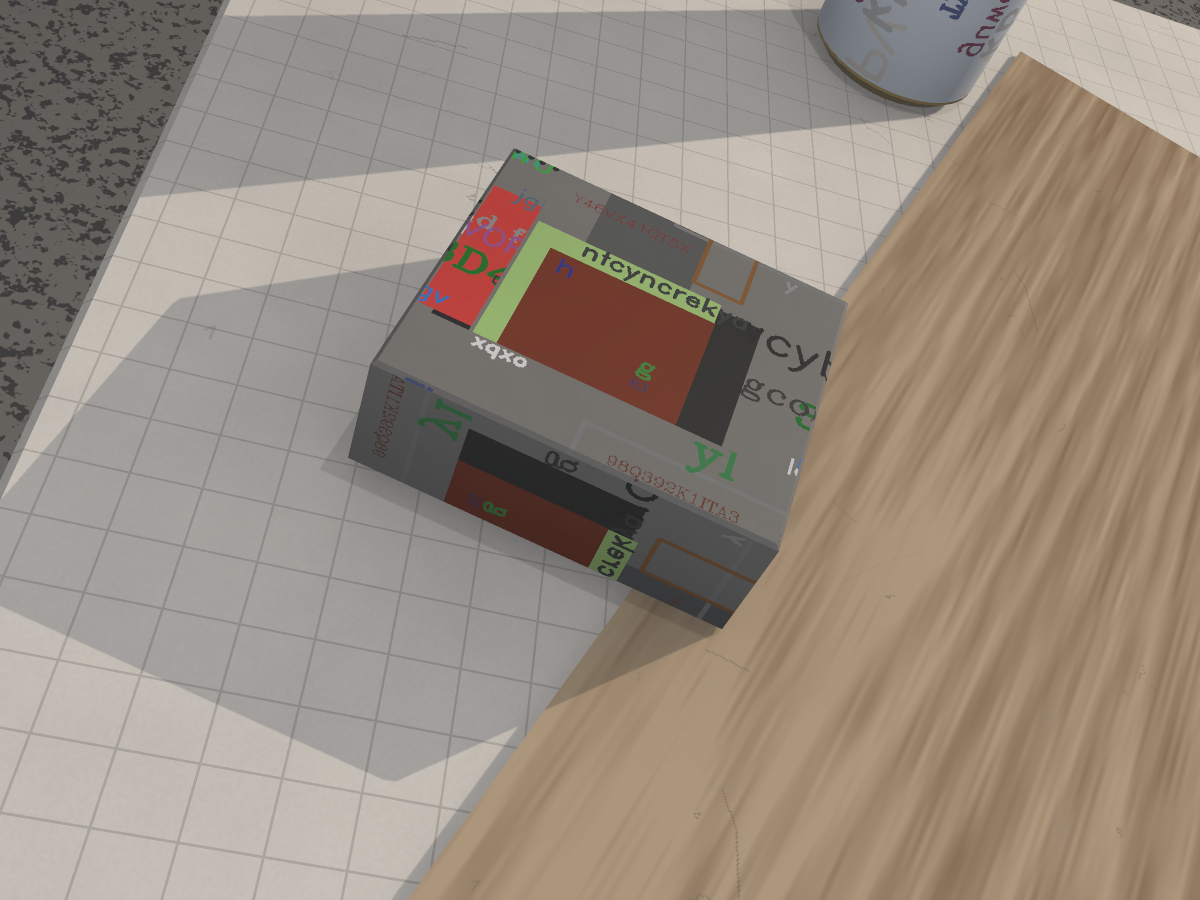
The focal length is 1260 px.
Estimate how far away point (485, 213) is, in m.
0.249
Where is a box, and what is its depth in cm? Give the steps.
Pixel: (606, 388)
Edges: (416, 296), (800, 472)
Span in the image = sqrt((800 - 416)^2 + (472 - 296)^2) = 422 px
True span ≈ 7.7 cm
Depth = focal length * true span / span in the image = 1260 * 7.7 / 422 = 23.0 cm
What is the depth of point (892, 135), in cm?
37.0
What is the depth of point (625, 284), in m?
0.248
